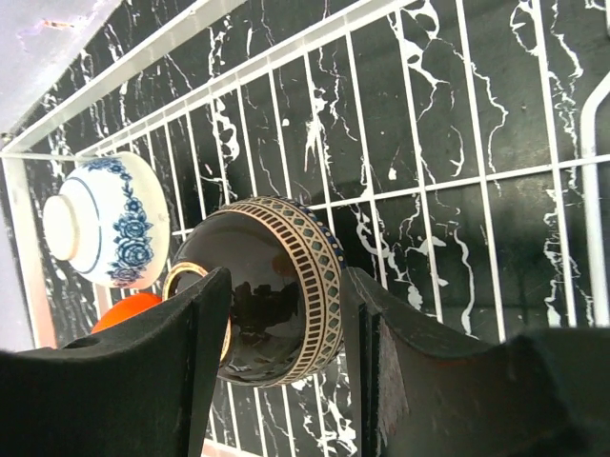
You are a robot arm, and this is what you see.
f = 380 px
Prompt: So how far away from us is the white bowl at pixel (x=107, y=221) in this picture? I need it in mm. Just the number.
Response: 266

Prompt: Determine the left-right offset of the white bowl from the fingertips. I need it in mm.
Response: left: 132

